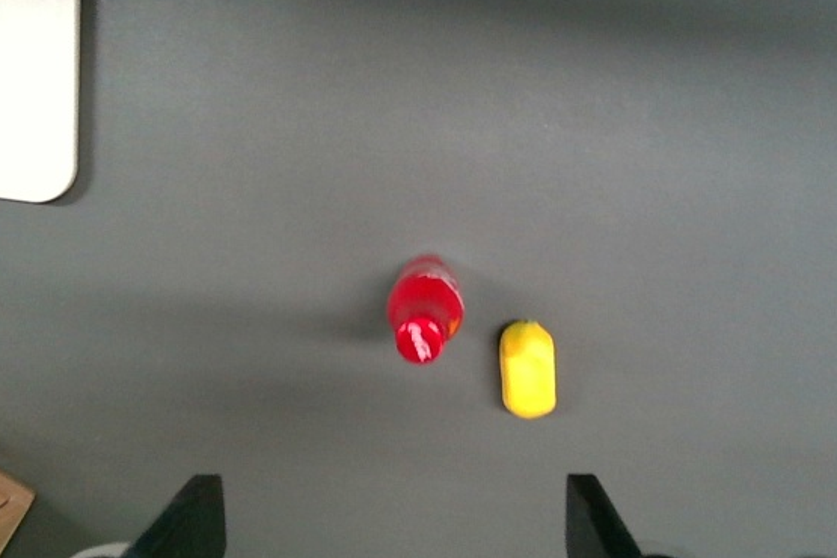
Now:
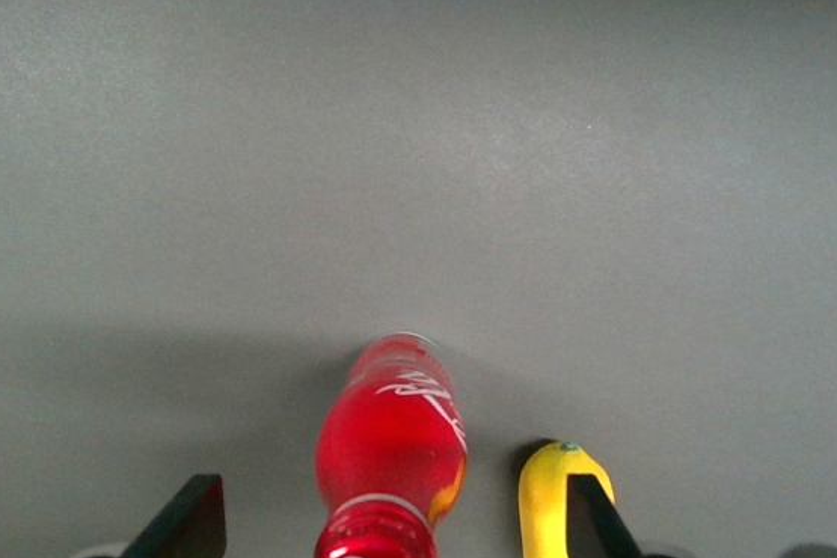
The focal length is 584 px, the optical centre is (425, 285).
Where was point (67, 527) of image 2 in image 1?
[227, 371]
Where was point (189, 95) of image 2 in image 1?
[298, 108]
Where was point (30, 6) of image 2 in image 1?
[203, 54]
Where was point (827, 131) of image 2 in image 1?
[698, 127]
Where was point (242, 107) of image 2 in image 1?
[331, 115]
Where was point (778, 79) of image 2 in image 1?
[668, 93]
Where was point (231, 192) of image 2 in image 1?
[324, 167]
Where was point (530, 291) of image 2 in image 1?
[507, 229]
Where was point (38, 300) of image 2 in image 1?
[209, 234]
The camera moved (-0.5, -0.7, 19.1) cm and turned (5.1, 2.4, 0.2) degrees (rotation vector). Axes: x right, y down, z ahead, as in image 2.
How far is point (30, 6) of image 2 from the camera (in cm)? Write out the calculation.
In image 1: (203, 54)
Lens distortion: small
With the camera's turn undone = (203, 54) rotated by (-5.1, -2.4, -0.2) degrees = (181, 110)
Shift in x = 181 - 30 = 151 px
Pixels from centre = 181 - 425 = -244 px
Depth = (focal length * move right - pixels from centre * move ahead) / shift = (584 * (-0.5) - (-244) * 19.1) / 151 = (-292 - (-4660.4)) / 151 = 4368.4 / 151 = 28.9 cm
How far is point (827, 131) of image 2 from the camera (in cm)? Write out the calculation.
In image 1: (698, 127)
Lens distortion: small
With the camera's turn undone = (698, 127) rotated by (-5.1, -2.4, -0.2) degrees = (663, 183)
Shift in x = 663 - 827 = -164 px
Pixels from centre = 663 - 425 = 238 px
Depth = (focal length * move right - pixels from centre * move ahead) / shift = (584 * (-0.5) - 238 * 19.1) / (-164) = (-292 - 4545.8) / (-164) = -4837.8 / (-164) = 29.5 cm
